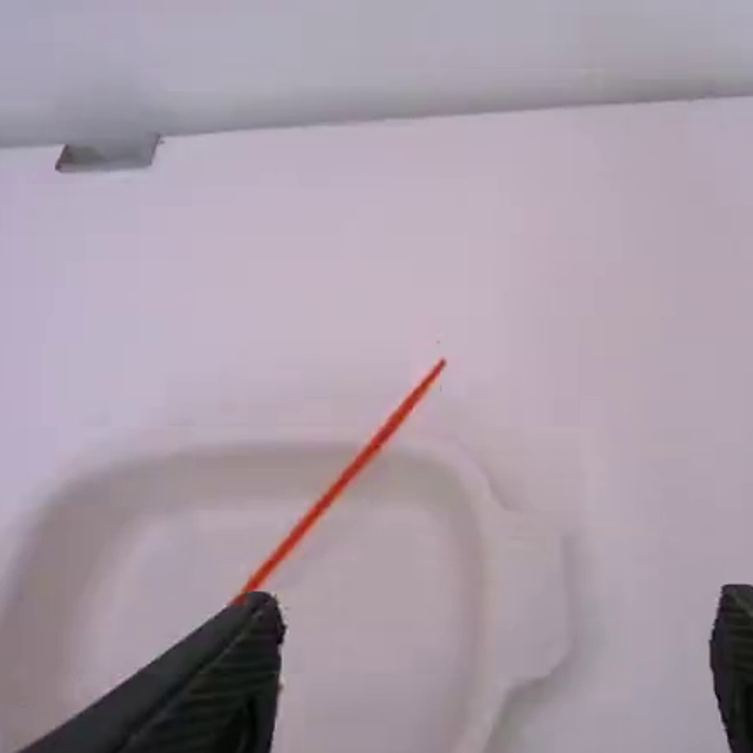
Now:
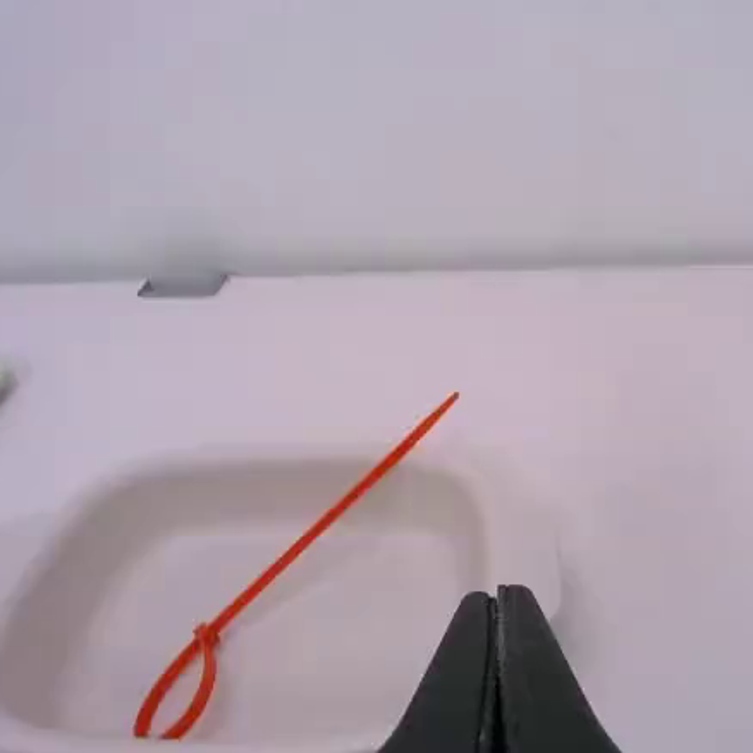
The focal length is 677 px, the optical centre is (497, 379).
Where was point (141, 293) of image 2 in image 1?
[60, 165]
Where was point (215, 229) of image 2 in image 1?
[132, 78]
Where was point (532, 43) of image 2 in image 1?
out of view
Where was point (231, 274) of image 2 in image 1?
[163, 134]
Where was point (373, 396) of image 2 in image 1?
[348, 316]
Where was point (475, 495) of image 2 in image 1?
[470, 491]
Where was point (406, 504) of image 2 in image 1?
[395, 481]
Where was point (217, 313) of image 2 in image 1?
[155, 197]
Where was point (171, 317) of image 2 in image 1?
[101, 205]
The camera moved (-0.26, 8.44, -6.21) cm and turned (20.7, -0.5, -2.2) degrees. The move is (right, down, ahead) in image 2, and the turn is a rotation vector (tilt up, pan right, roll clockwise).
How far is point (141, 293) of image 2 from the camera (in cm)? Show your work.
Match in image 1: (60, 165)
Lens distortion: small
With the camera's turn undone = (60, 165) rotated by (-20.7, 0.5, 2.2) degrees = (93, 401)
Parallax in y = 401 - 293 = 108 px
Pixels from centre = 401 - 379 = 22 px
Depth = (focal length * move down - pixels from centre * move ahead) / parallax = (677 * 8.44 - 22 * (-6.21)) / 108 = (5713.88 - (-136.62)) / 108 = 5850.5 / 108 = 54.2 cm
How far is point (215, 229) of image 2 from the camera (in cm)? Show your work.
Match in image 1: (132, 78)
Lens distortion: small
With the camera's turn undone = (132, 78) rotated by (-20.7, 0.5, 2.2) degrees = (177, 329)
Parallax in y = 329 - 229 = 100 px
Pixels from centre = 329 - 379 = -50 px
Depth = (focal length * move down - pixels from centre * move ahead) / parallax = (677 * 8.44 - (-50) * (-6.21)) / 100 = (5713.88 - 310.5) / 100 = 5403.38 / 100 = 54.0 cm
